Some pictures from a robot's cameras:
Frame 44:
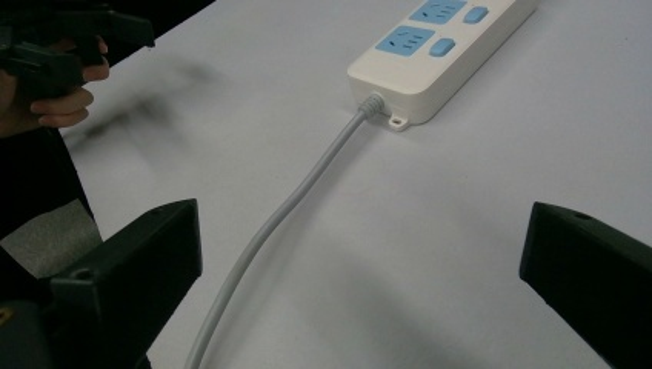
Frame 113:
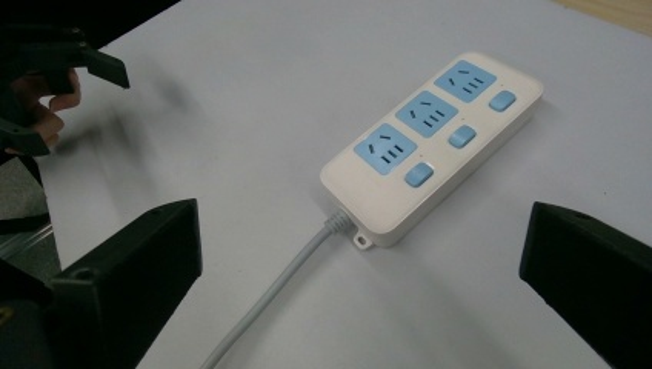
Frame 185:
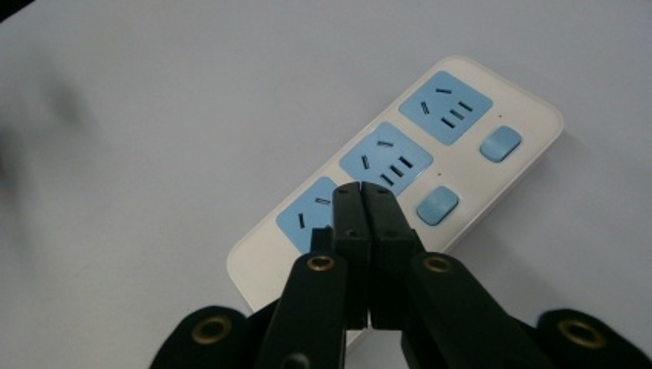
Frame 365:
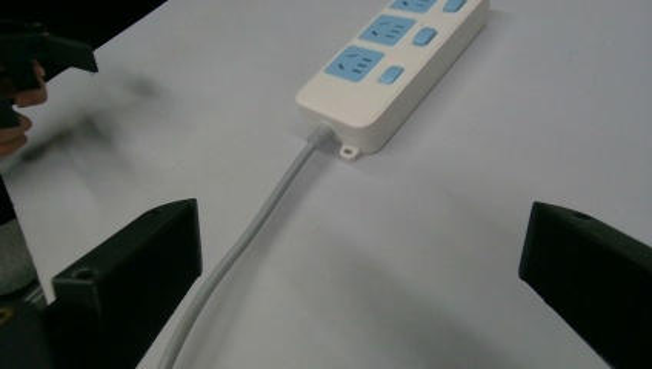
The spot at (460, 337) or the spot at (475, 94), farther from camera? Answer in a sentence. That would be the spot at (475, 94).
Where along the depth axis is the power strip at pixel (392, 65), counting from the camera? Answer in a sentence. I'd say 0.231 meters.
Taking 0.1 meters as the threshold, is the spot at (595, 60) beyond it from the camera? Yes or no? yes
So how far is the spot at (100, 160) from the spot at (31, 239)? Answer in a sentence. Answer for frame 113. They're about 1.196 meters apart.
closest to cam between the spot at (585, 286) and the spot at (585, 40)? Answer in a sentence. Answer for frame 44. I'd say the spot at (585, 286).
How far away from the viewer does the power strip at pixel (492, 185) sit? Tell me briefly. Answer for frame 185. 0.148 meters, roughly.
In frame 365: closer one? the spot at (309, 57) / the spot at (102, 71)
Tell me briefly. Closer: the spot at (309, 57)
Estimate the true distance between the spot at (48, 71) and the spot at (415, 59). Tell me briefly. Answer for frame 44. Roughly 0.265 meters.
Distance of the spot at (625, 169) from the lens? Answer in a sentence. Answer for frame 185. It's roughly 0.165 meters from the lens.
